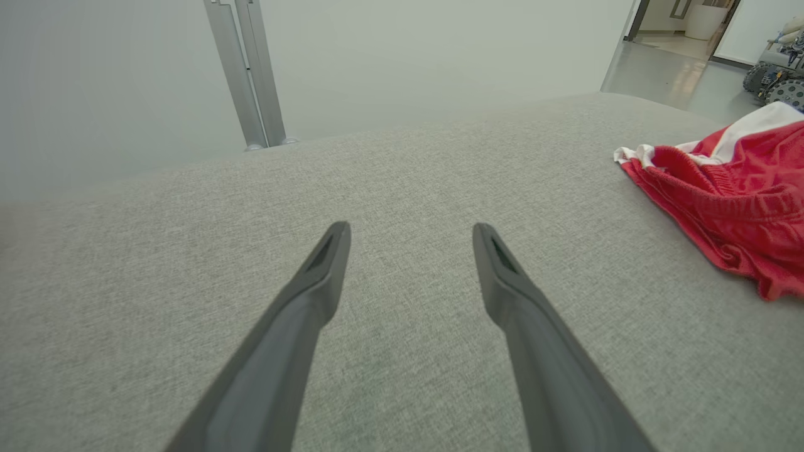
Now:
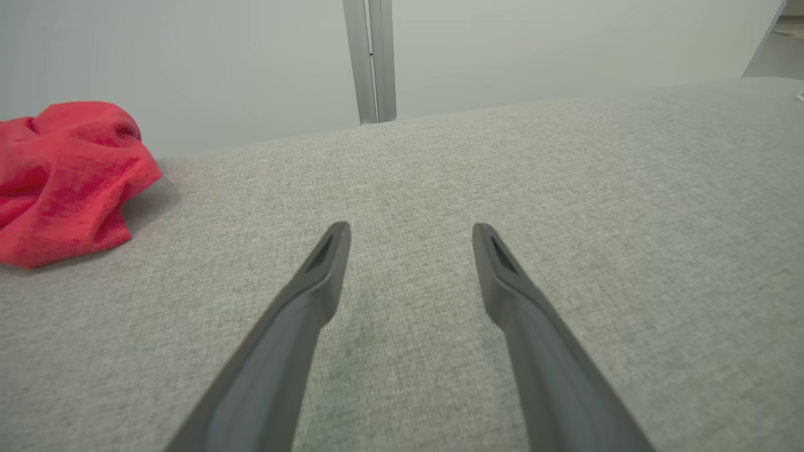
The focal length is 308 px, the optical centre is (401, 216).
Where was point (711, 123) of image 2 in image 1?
[514, 143]
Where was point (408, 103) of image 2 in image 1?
[296, 121]
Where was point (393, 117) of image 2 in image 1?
[283, 138]
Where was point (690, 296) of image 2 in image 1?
[417, 301]
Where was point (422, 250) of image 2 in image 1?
[206, 285]
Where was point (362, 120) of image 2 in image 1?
[249, 144]
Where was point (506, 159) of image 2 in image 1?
[323, 187]
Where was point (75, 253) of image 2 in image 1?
out of view
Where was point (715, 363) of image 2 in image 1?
[412, 356]
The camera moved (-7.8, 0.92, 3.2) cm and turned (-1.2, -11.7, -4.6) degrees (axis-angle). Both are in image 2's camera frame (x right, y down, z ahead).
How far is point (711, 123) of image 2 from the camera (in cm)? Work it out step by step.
Match in image 1: (514, 143)
Lens distortion: too large to triangulate
Depth ≈ 23.9 cm
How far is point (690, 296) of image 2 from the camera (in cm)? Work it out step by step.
Match in image 1: (417, 301)
Lens distortion: too large to triangulate
Depth ≈ 11.6 cm
